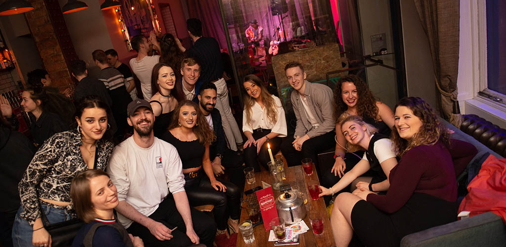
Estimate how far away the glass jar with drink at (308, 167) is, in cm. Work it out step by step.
Endpoints: (306, 158), (309, 175)
True size ≈ 14.3 cm
Size in pixels = √((309 − 306)² + (175 − 158)²) = 17 px
Focal length ≈ 340 px
Depth = focal length × true size / size in pixels = 340 × 14.3 / 17 = 286.0 cm
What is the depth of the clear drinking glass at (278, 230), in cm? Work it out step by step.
Endpoints: (273, 218), (283, 240)
True size ≈ 14.3 cm
Size in pixels = √((283 − 273)² + (240 − 218)²) = 24 px
Depth = focal length × true size / size in pixels = 340 × 14.3 / 24 = 202.6 cm
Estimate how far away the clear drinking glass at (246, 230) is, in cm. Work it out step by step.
Endpoints: (244, 220), (249, 243)
True size ≈ 14.4 cm
Size in pixels = √((249 − 244)² + (243 − 220)²) = 24 px
Depth = focal length × true size / size in pixels = 340 × 14.4 / 24 = 204.0 cm
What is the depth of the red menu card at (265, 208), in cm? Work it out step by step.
Endpoints: (261, 189), (271, 229)
True size ≈ 25.4 cm
Size in pixels = √((271 − 261)² + (229 − 189)²) = 41 px
Depth = focal length × true size / size in pixels = 340 × 25.4 / 41 = 210.6 cm
